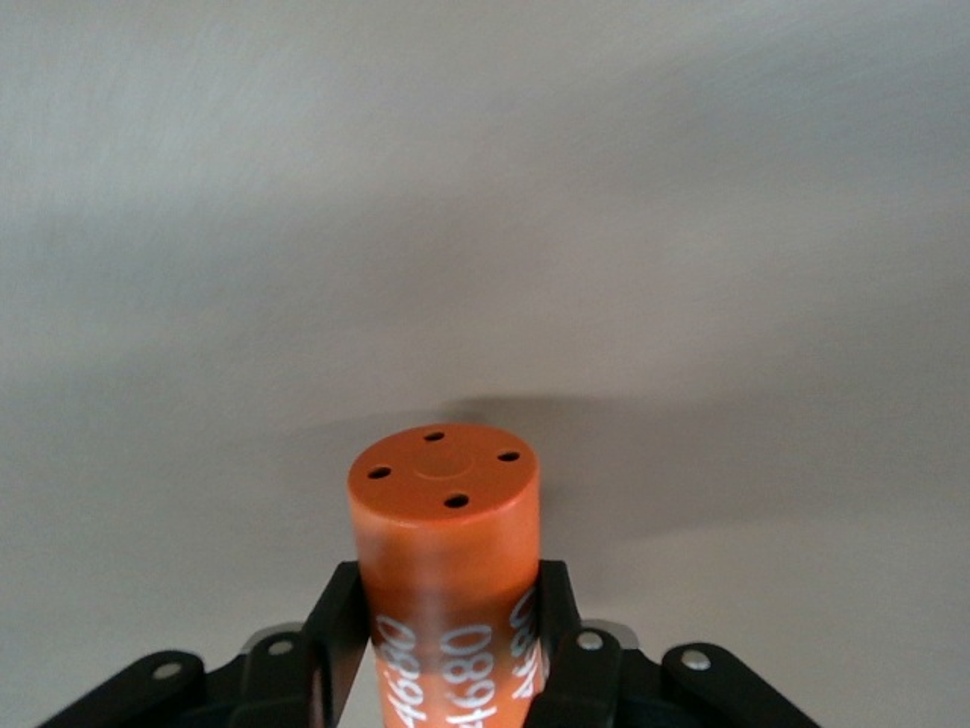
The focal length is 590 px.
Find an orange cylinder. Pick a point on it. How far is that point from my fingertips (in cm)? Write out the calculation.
Where the fingertips would meet: at (452, 592), depth: about 16.4 cm
Orange cylinder: at (443, 493), depth: about 12.7 cm
Forward = object depth - fingertip depth = 12.7 - 16.4 = -3.7 cm
Right of the fingertips: about 0.0 cm
Down from the fingertips: about -3.6 cm
Total distance = sqrt(forward^2 + right^2 + down^2) = sqrt((-3.7)^2 + 0.0^2 + (-3.6)^2) = 5.2 cm
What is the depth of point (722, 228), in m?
0.151
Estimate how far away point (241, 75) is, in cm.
14.1
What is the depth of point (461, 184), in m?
0.149
